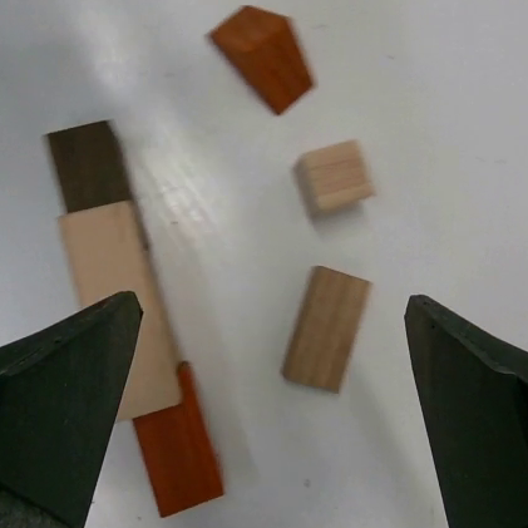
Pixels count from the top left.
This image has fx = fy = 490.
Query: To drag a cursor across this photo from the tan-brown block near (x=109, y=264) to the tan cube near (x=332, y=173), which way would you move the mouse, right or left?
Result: right
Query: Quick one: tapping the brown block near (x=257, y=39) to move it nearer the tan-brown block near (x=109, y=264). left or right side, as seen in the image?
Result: right
